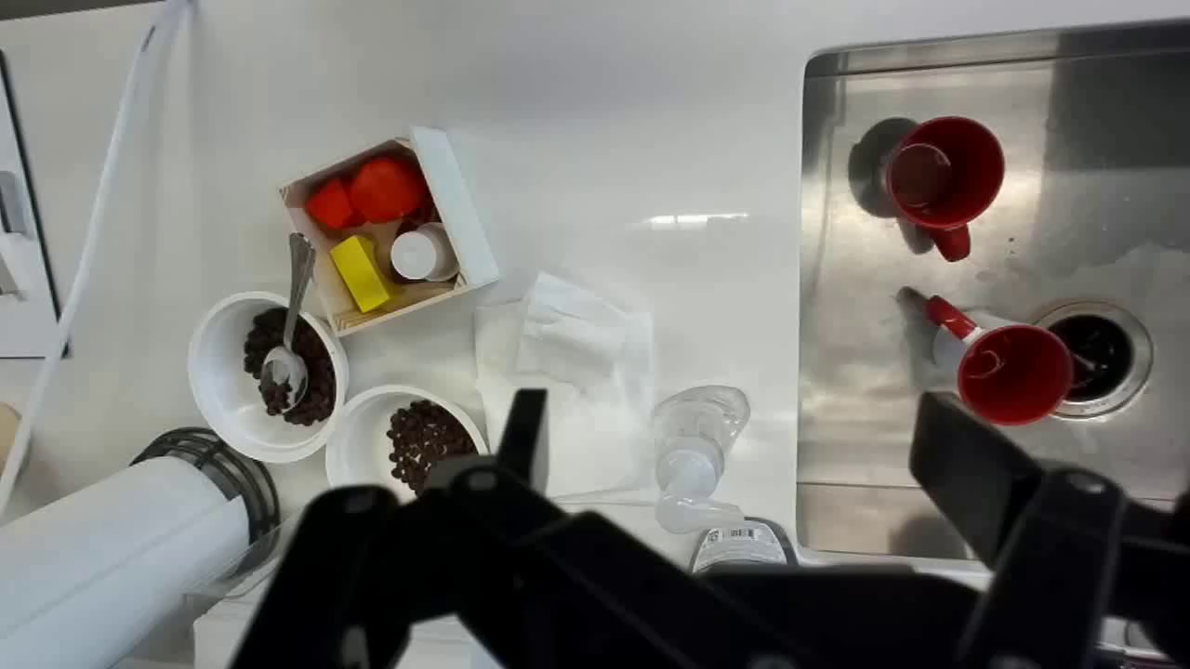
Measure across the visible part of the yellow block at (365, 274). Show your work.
Actual size ≈ 6.1 cm
Opposite edges: (346, 240), (382, 304)
Apparent size = sqrt((382 - 346)^2 + (304 - 240)^2) = 73 px
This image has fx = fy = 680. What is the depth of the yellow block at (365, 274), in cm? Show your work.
Distance from the camera = focal length * actual size / apparent size = 680 * 6.1 / 73 = 56.8 cm
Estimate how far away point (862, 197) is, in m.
0.660
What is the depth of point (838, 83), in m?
0.631
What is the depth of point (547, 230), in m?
0.569
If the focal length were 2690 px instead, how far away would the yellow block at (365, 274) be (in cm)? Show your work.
Distance from the camera = focal length * actual size / apparent size = 2690 * 6.1 / 73 = 224.8 cm
